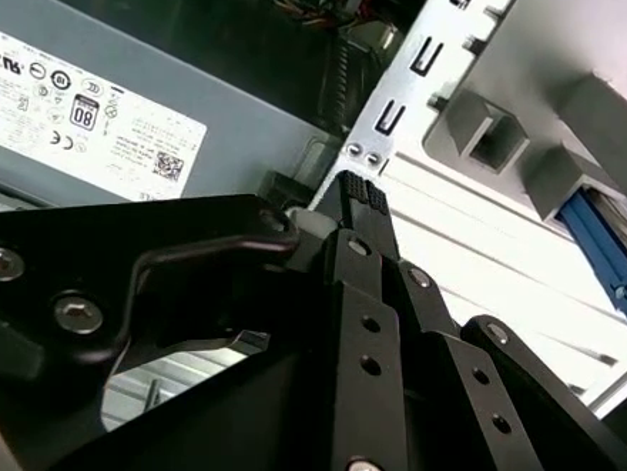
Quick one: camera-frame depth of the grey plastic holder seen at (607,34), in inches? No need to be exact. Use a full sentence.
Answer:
The z-distance from the camera to the grey plastic holder seen at (607,34) is 13 inches.
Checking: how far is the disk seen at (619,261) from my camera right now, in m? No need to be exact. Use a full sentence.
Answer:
The distance from the camera to the disk seen at (619,261) is 0.28 meters.
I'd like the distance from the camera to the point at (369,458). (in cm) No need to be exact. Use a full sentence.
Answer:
The estimated depth of the point at (369,458) from the camera is 7 centimeters.
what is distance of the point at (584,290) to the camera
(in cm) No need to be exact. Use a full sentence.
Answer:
Measured from the camera, the point at (584,290) is 42 centimeters away.
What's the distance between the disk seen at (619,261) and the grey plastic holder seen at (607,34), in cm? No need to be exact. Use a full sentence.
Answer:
The 3D distance between the disk seen at (619,261) and the grey plastic holder seen at (607,34) comes to 14 centimeters.
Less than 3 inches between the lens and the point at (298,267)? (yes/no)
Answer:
No.
